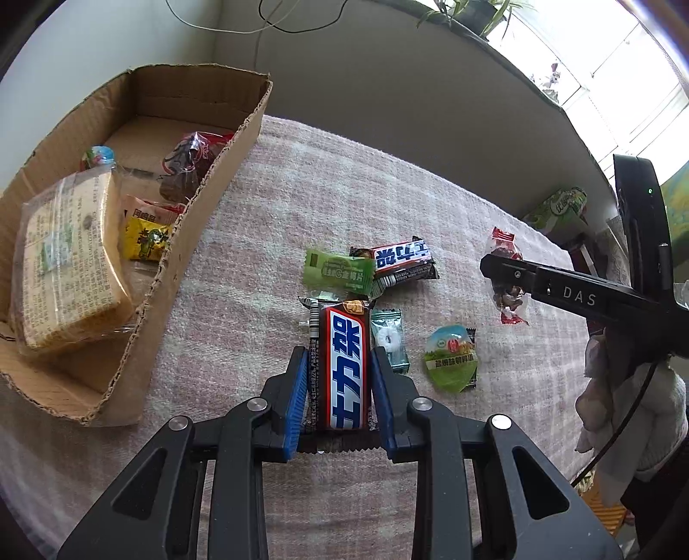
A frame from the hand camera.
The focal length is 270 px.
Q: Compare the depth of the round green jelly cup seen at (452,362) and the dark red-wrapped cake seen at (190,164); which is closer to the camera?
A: The dark red-wrapped cake.
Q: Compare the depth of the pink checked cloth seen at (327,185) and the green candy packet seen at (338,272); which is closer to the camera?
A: The green candy packet.
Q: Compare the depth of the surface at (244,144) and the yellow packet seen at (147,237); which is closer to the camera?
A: The yellow packet seen at (147,237).
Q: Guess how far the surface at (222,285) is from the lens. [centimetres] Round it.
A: Around 16 cm.
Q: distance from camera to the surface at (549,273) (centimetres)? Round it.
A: Around 11 cm.
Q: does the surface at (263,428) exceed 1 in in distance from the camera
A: Yes.
